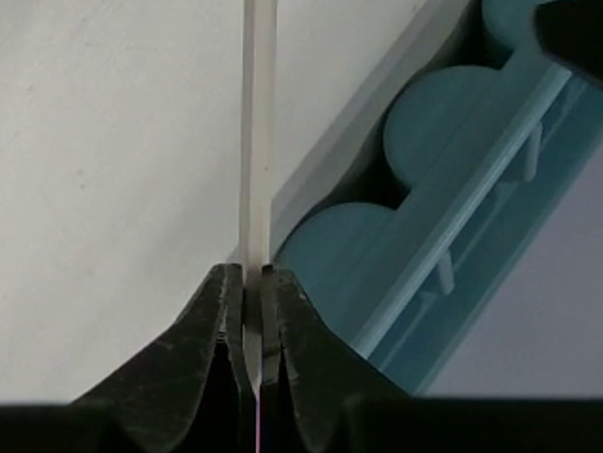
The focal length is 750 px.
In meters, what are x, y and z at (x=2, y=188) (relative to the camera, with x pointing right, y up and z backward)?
(-0.108, 0.014, -0.263)

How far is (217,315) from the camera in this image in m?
0.111

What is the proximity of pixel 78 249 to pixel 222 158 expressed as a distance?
0.303 ft

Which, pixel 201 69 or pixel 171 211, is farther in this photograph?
pixel 171 211

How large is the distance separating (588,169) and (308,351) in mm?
715

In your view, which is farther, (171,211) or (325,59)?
(325,59)

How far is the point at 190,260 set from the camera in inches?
16.07

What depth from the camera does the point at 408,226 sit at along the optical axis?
460mm

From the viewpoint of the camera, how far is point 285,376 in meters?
0.090

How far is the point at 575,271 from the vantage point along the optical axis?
71.8 centimetres

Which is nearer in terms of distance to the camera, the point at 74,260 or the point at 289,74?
the point at 74,260

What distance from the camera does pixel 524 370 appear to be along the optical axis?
0.695 meters

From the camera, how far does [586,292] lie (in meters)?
0.708

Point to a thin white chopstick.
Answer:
[260,10]

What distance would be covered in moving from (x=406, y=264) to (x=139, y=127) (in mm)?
196

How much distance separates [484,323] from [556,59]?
1.800 ft

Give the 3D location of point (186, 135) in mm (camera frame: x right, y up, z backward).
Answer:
(-53, 42, -340)

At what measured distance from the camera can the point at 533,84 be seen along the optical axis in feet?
1.524
